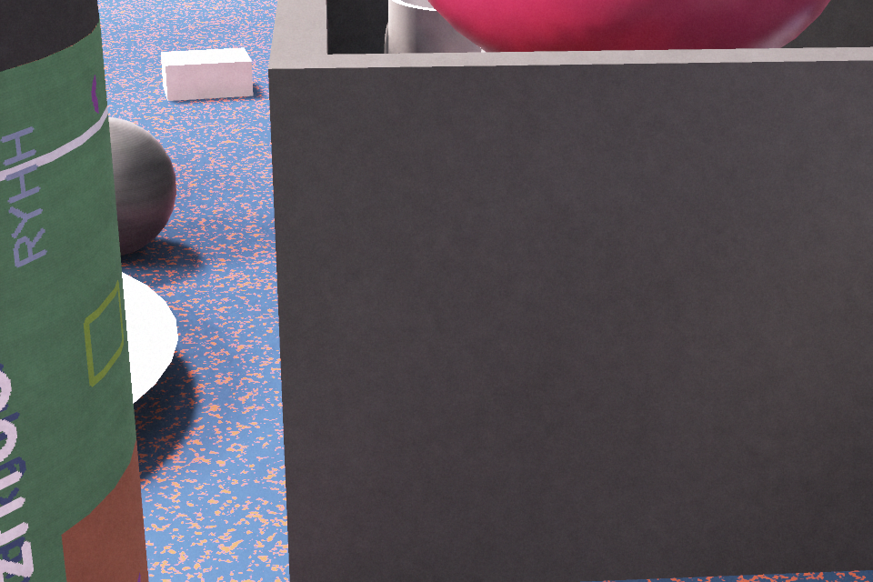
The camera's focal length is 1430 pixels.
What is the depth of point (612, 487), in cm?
31.8
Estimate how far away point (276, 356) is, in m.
0.437
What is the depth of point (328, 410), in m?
0.305
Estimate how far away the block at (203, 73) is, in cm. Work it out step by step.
True size ≈ 4.3 cm
Endpoints: (163, 76), (251, 71)
Size in pixels = √((251 - 163)² + (76 - 71)²) = 88 px
Distance from the camera = focal length · true size / size in pixels = 1430 · 4.3 / 88 = 69.9 cm
